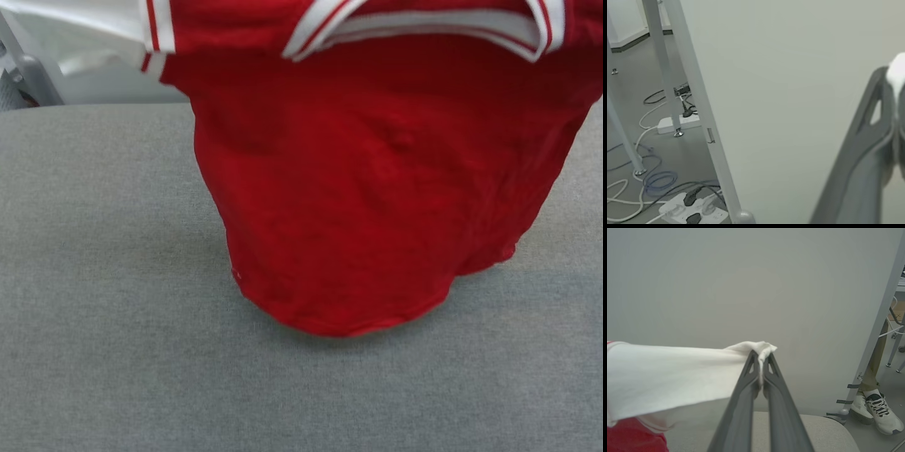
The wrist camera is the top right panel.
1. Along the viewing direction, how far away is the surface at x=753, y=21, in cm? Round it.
61 cm
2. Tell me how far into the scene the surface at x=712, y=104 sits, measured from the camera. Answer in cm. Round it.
73 cm
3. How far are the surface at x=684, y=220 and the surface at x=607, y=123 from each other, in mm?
1006 mm
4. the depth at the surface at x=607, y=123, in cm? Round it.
206 cm
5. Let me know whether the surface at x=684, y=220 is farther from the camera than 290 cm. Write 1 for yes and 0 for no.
0
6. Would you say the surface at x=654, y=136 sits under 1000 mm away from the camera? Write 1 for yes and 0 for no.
0
